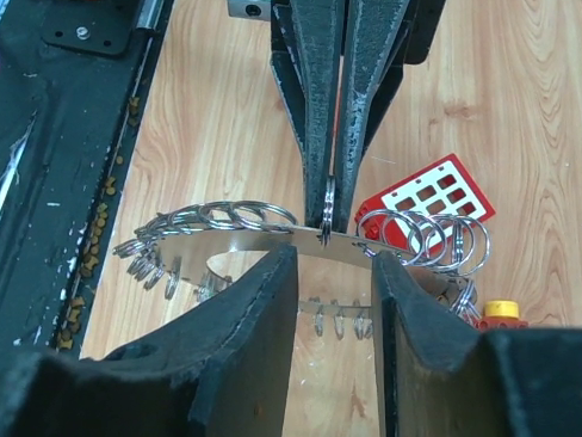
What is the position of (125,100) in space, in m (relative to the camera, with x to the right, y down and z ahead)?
(-0.140, -0.101, 0.454)

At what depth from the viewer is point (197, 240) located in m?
0.178

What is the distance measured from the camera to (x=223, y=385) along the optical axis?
0.238 feet

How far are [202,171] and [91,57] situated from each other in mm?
143

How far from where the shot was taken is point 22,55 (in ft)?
1.494

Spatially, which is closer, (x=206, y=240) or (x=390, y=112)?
(x=206, y=240)

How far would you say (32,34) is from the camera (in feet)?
1.516

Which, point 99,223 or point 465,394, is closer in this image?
point 465,394

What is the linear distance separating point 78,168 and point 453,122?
333mm

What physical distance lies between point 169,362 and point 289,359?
2.52 inches

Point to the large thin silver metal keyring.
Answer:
(235, 238)

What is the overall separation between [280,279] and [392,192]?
299 millimetres

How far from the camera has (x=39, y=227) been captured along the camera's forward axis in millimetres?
414

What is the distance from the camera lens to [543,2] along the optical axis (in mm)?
533

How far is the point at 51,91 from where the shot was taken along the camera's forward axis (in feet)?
1.470

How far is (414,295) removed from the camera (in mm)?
103

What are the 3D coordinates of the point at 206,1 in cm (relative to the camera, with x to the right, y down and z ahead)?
(-7.9, -20.8, 49.5)

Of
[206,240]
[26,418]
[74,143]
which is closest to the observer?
[26,418]
